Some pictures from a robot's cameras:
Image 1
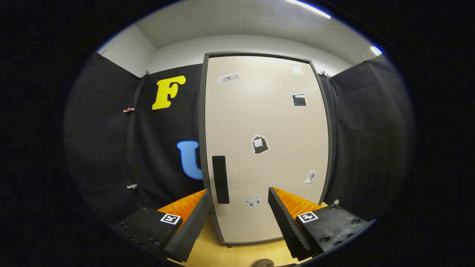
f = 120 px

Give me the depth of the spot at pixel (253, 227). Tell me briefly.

11.2 inches or so.

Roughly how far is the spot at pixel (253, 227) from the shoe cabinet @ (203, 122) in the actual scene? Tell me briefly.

Close to 15.6 inches.

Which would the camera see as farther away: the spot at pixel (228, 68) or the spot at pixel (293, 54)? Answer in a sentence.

The more distant is the spot at pixel (293, 54).

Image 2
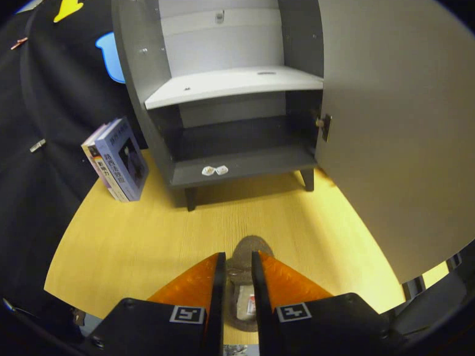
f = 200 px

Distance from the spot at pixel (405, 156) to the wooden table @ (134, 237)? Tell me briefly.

Around 23.0 inches.

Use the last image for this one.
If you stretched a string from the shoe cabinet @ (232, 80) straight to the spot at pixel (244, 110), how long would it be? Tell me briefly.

approx 11.1 inches

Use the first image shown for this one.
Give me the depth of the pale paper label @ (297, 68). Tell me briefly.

Maybe 11.7 inches.

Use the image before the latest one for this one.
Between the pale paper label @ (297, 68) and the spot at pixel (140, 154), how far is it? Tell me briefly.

Roughly 42.4 inches.

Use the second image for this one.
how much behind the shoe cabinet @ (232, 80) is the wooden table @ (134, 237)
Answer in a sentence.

That's about 4.1 inches.

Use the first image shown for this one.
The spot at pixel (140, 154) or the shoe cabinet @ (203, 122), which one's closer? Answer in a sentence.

I'd say the shoe cabinet @ (203, 122).

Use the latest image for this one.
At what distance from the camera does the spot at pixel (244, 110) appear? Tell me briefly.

24.8 inches, roughly.

